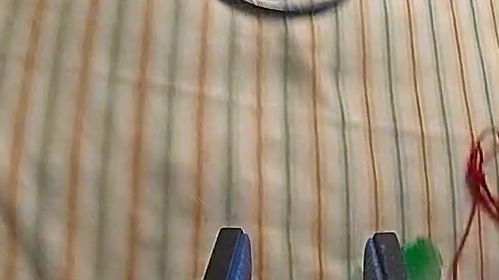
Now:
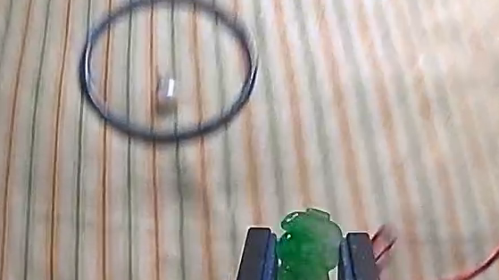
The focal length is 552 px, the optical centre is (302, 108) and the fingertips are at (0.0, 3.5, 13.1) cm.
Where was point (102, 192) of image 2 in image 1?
[200, 62]
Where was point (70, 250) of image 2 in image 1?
[162, 123]
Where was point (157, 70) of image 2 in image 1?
out of view
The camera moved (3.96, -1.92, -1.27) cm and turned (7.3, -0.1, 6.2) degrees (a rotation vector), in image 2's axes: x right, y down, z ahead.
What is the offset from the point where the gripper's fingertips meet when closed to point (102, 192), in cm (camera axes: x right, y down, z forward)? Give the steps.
Same point in image 1: (200, 62)
Lens distortion: too large to triangulate
Depth by eye ~ 18.7 cm
Right of the camera ~ -7.2 cm
Down from the camera ~ 3.0 cm
Offset = (right, down, depth) - fingertips = (-7.2, 3.0, 18.7) - (0.0, 3.5, 13.1) = (-7.2, -0.5, 5.6) cm
Between the fingers? no
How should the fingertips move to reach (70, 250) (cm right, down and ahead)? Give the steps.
Same point in image 1: (162, 123)
Lens distortion: too large to triangulate
Depth by eye ~ 17.3 cm
Right of the camera ~ -8.0 cm
Down from the camera ~ 4.9 cm
Offset = (right, down, depth) - fingertips = (-8.0, 4.9, 17.3) - (0.0, 3.5, 13.1) = (-8.0, 1.4, 4.2) cm
Between the fingers? no
